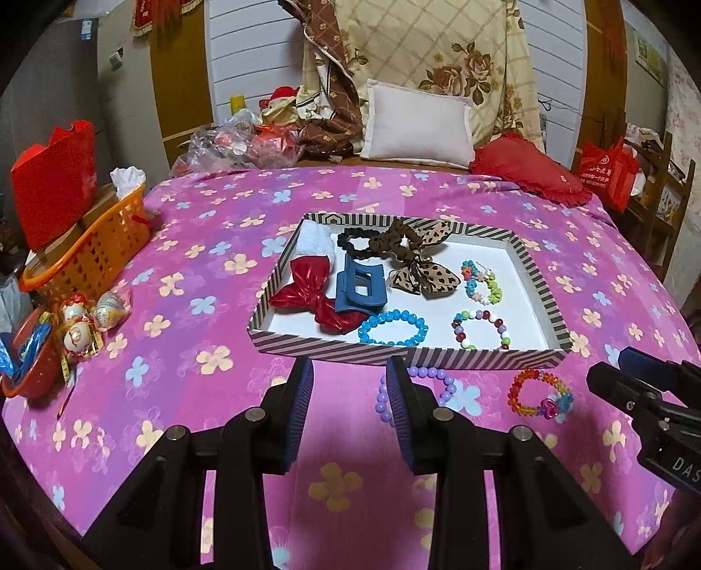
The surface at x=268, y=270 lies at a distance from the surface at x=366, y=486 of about 0.286 meters.
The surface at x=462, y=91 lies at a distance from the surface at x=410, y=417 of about 1.172 meters.
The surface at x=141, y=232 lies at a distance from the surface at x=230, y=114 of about 0.864 meters.
